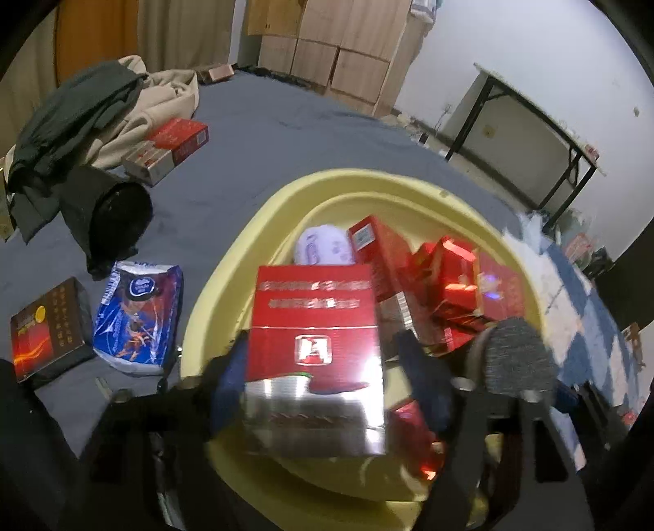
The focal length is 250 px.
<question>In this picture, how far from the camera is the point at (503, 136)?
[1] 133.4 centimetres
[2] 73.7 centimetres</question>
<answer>1</answer>
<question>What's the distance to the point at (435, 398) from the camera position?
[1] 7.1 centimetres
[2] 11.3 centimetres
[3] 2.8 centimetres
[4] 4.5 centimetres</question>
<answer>1</answer>
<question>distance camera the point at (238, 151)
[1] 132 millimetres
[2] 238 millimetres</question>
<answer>2</answer>
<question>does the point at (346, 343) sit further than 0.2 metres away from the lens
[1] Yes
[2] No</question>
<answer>2</answer>
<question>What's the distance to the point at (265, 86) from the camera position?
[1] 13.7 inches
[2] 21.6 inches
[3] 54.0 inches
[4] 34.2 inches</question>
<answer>1</answer>
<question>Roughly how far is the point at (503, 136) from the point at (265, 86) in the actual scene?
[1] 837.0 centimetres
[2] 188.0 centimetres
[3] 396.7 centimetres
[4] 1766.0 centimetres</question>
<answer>2</answer>
